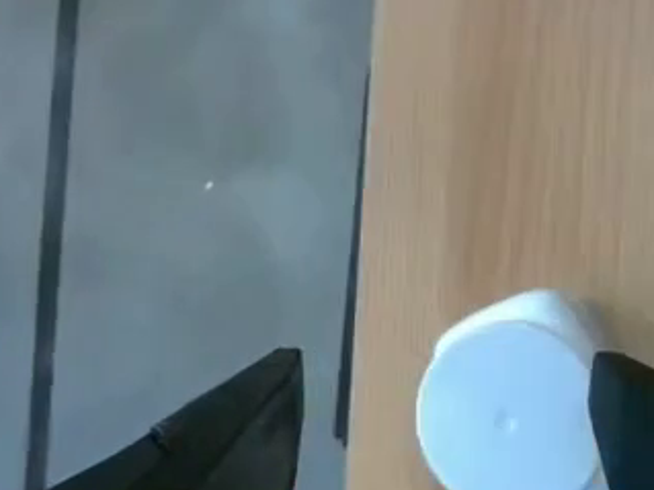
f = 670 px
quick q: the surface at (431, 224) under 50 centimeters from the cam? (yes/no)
Yes.
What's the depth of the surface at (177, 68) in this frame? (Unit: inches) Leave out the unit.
61.9
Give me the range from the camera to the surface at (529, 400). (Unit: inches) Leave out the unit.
4.9
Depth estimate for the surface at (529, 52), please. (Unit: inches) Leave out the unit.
8.3
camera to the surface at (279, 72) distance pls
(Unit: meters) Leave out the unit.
1.446
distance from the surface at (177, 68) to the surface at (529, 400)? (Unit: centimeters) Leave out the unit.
155.5
